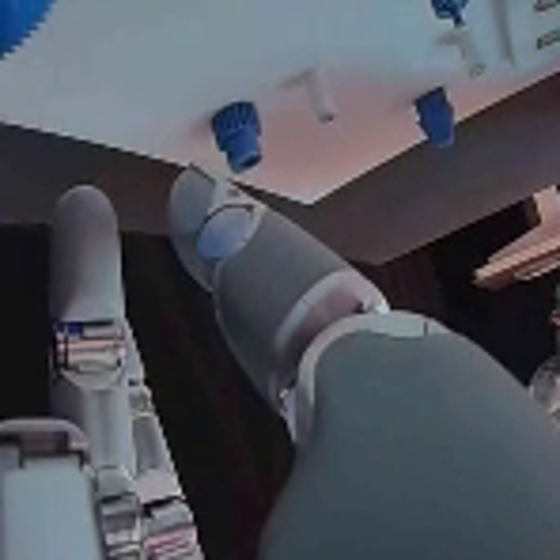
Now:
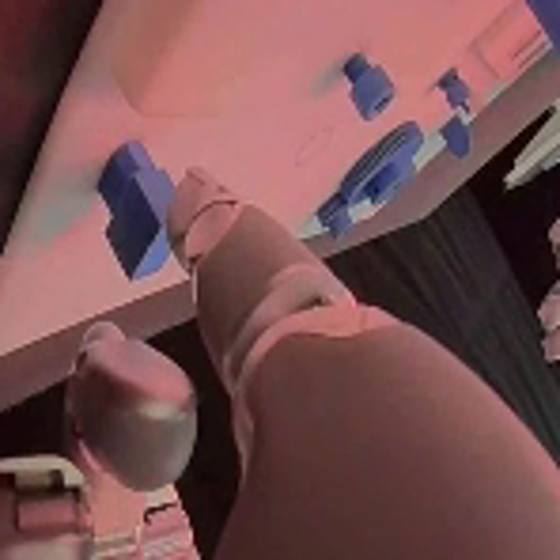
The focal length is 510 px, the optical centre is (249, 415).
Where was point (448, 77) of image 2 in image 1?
out of view
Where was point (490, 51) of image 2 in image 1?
out of view
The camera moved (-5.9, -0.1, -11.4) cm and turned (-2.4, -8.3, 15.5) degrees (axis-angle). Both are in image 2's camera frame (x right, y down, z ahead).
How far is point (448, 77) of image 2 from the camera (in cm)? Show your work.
In image 1: out of view, so can't triangulate
Estimated depth ≈ 24.7 cm
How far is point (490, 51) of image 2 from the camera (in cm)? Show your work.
In image 1: out of view, so can't triangulate
Estimated depth ≈ 23.1 cm
